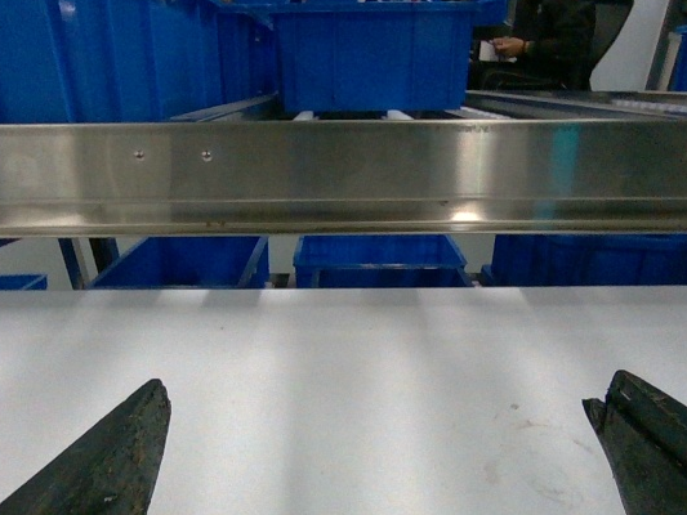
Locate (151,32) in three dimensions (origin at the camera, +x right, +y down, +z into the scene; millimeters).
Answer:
(-187, -220, 520)

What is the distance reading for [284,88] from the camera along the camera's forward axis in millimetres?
907

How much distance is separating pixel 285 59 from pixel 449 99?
0.29 meters

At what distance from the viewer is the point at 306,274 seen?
1.20 metres

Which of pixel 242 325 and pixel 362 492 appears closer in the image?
pixel 362 492

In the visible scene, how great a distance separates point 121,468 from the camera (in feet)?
0.26

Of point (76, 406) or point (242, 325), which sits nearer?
point (76, 406)

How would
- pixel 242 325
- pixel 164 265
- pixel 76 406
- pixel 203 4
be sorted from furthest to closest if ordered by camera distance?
1. pixel 164 265
2. pixel 203 4
3. pixel 242 325
4. pixel 76 406

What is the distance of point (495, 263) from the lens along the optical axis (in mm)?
1068

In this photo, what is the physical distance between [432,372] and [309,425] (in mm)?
114

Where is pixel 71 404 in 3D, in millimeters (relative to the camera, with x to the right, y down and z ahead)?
(-210, 115, 398)

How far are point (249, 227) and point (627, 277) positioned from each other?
625 millimetres

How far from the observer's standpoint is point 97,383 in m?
0.42

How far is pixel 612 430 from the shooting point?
3.68 inches

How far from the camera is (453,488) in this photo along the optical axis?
32.8cm

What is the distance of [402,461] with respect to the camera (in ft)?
1.14

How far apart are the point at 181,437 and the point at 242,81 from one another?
69.0 cm
